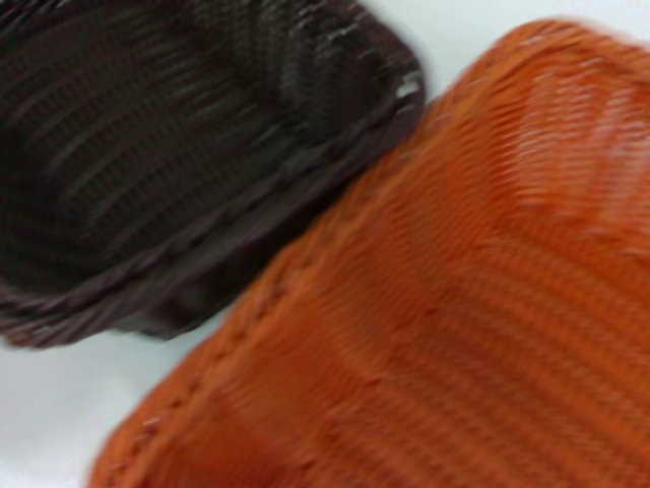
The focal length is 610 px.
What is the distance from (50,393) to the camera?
377 millimetres

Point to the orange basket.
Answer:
(457,306)

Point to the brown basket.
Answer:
[153, 153]

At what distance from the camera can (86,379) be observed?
38.1cm

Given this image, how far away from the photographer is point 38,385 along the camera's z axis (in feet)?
1.245

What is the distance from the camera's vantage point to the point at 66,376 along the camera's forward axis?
382 millimetres

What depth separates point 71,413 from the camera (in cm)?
37.0

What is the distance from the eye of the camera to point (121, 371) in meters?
0.382

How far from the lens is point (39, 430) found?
14.40 inches

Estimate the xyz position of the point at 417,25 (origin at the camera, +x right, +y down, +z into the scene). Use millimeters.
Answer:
(66, -170, 479)

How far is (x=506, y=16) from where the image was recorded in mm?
479
